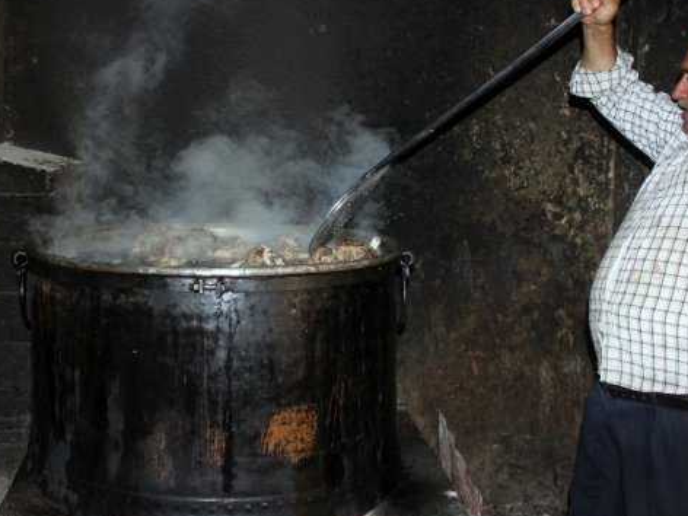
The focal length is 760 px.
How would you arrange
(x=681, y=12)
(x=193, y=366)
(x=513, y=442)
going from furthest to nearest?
(x=513, y=442) → (x=681, y=12) → (x=193, y=366)

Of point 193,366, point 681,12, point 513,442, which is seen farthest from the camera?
point 513,442

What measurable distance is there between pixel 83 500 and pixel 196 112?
2.07 m

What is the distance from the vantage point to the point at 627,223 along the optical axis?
113 inches

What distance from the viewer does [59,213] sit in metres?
3.68

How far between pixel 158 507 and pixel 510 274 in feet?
7.89

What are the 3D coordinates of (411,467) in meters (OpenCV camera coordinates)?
(0.29, 0.89, 3.31)

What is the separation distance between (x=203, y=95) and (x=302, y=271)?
1801 millimetres

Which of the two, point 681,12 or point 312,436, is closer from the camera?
point 312,436

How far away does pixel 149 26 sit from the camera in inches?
153

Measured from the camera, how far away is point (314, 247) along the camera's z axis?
3.28m

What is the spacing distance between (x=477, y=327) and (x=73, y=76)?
101 inches

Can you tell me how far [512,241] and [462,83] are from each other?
0.91 m

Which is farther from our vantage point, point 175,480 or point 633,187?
point 633,187

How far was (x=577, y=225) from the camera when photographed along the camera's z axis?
423 centimetres

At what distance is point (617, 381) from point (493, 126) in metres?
1.81

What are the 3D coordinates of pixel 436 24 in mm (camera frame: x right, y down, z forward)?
(493, -1249, 4012)

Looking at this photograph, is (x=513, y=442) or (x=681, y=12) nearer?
(x=681, y=12)

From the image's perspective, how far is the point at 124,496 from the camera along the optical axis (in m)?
2.62

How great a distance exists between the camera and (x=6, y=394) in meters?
3.75

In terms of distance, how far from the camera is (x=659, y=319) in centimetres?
259

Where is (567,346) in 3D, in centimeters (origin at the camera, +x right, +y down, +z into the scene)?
(125, 49, 433)

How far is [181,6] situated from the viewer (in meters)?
3.88
